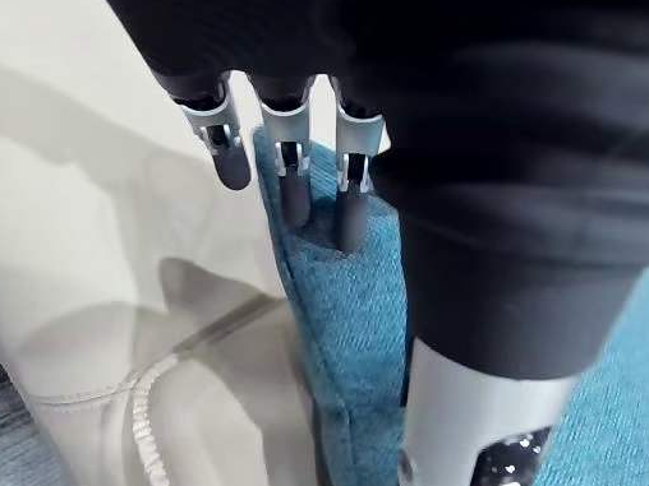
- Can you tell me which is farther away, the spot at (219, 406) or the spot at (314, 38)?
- the spot at (219, 406)
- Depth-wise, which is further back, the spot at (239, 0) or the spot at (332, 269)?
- the spot at (332, 269)
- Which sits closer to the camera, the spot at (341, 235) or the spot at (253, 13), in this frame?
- the spot at (253, 13)
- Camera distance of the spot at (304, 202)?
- 0.166 metres
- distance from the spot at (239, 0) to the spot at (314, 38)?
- 0.014 metres
